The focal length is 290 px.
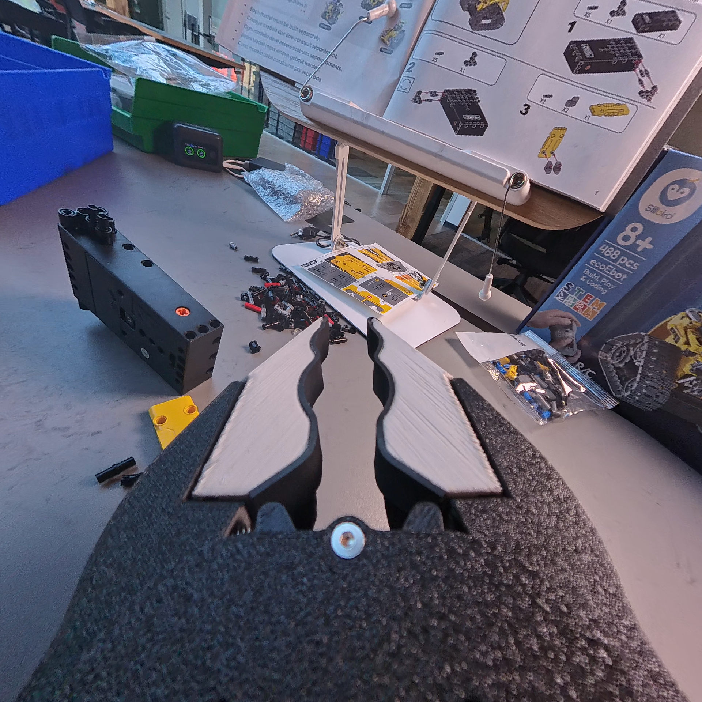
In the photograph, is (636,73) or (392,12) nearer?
(636,73)

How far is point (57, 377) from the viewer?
0.588ft

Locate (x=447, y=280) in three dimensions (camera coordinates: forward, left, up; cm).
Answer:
(48.3, -15.8, 11.6)

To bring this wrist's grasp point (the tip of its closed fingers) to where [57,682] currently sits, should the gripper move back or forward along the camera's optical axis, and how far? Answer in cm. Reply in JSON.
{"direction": "back", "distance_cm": 11.3}

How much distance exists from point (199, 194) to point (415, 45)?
0.348 meters

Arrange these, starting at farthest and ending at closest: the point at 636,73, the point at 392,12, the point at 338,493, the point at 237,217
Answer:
the point at 237,217 → the point at 392,12 → the point at 636,73 → the point at 338,493

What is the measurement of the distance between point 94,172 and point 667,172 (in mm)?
650

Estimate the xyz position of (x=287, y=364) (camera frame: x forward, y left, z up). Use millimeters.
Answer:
(102, 22, -5)

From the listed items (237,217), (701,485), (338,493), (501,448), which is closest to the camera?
(501,448)

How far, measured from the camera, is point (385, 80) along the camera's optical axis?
24.5cm

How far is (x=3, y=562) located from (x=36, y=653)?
38 mm

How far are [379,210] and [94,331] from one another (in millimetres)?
3451

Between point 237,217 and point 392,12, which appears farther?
point 237,217

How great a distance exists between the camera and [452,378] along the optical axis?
0.315ft

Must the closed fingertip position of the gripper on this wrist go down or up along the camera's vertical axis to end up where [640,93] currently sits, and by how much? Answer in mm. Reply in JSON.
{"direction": "up", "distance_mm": 162}

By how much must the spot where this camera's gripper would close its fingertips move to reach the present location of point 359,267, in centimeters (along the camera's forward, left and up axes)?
(23.5, -1.1, 9.5)

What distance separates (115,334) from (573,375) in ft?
1.444

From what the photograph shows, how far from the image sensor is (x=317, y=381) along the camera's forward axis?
10.5cm

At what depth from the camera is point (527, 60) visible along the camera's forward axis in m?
0.215

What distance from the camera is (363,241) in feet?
1.650

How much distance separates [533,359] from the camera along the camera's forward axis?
1.079 ft

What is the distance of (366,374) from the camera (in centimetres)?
26.2

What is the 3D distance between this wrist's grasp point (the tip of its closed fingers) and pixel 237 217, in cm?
36.3

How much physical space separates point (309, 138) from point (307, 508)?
559.0 cm

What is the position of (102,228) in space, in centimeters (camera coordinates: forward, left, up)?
(16.6, 14.0, 6.9)

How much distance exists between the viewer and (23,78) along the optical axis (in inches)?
10.78

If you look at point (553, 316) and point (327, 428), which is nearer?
point (327, 428)
